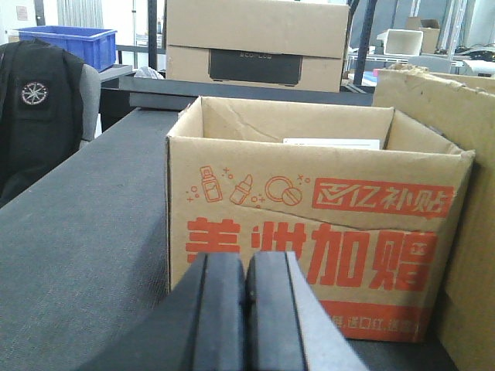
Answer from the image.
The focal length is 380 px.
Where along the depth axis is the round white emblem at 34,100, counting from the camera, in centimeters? 104.2 centimeters
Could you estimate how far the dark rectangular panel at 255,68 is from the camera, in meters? 0.967 meters
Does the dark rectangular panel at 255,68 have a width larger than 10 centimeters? no
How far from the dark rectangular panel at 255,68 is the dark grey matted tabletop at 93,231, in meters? 0.660 meters
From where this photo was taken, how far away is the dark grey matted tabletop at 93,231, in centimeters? 43.0 centimeters
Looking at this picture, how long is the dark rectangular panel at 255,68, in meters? 0.230 meters
